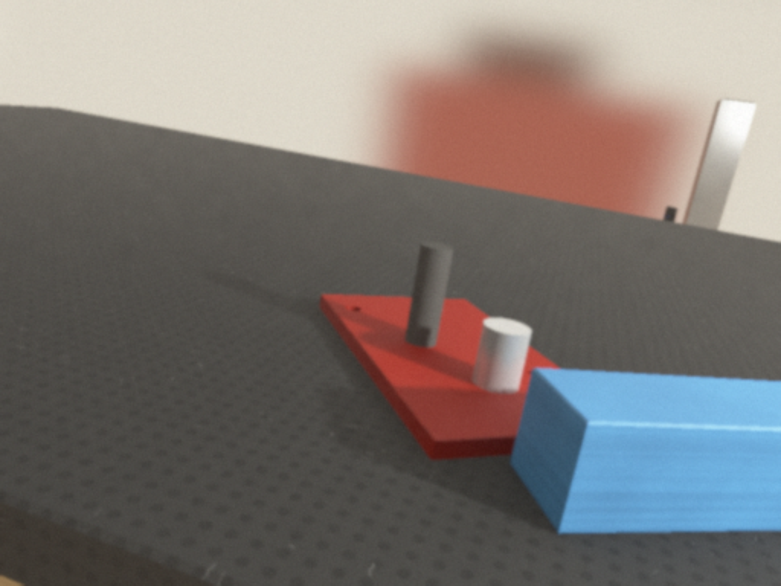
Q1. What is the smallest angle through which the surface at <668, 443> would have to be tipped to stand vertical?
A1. 0°.

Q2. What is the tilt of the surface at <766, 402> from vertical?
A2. 90°.

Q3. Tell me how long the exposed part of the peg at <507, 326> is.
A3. 2.8 cm.

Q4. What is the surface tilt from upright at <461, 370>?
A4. 90°.

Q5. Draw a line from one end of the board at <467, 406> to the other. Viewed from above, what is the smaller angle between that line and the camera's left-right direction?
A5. 70°.

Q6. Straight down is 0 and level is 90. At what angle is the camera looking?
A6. 74°.

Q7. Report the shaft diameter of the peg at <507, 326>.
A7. 2.2 cm.

